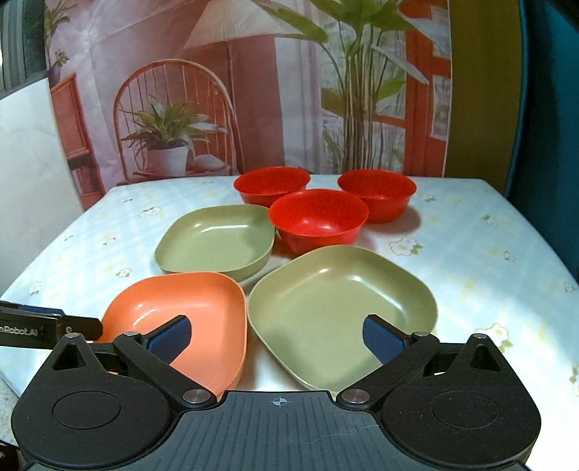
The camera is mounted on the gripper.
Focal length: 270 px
whats closer to the camera pixel (x=184, y=112) or pixel (x=468, y=223)
Answer: pixel (x=468, y=223)
What depth does the camera see pixel (x=343, y=197) at, in centimeters?
Answer: 34.0 centimeters
How far away does pixel (x=351, y=116) sit from the point where this was shot, in centimeters?
Answer: 53.1 centimeters
Between pixel (x=140, y=127) and pixel (x=354, y=213), which is further from where the shot was taken?
Answer: pixel (x=140, y=127)
